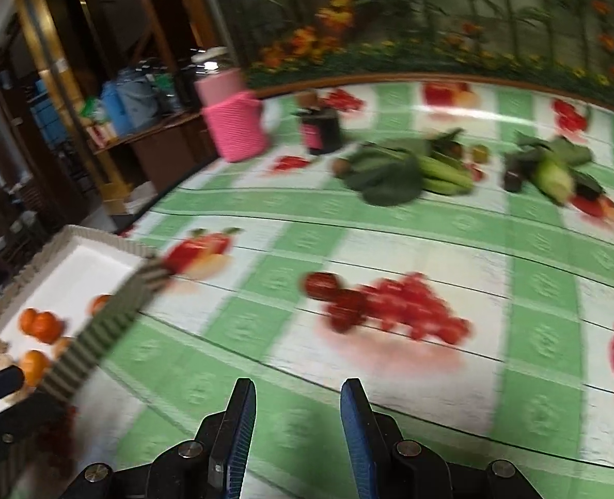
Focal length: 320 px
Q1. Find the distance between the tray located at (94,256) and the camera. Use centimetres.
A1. Estimated at 33.8 cm.

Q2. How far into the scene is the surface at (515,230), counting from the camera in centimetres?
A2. Looks like 23.3 cm.

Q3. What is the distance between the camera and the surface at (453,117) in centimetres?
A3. 43.0 cm.

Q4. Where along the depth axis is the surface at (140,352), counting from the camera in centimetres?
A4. The surface at (140,352) sits about 21.4 cm away.

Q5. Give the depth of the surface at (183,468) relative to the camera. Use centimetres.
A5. About 6.0 cm.

